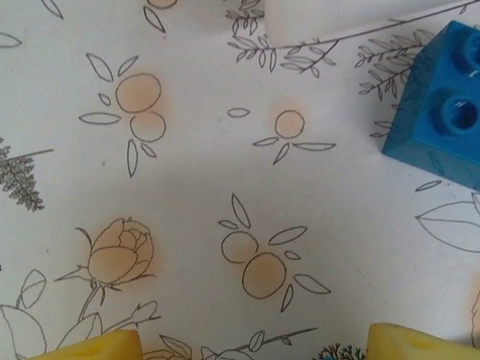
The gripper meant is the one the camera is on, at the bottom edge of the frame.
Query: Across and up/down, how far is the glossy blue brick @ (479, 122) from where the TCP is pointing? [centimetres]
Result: right 5.1, up 5.0
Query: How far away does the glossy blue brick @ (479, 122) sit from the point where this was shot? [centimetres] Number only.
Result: 8.9
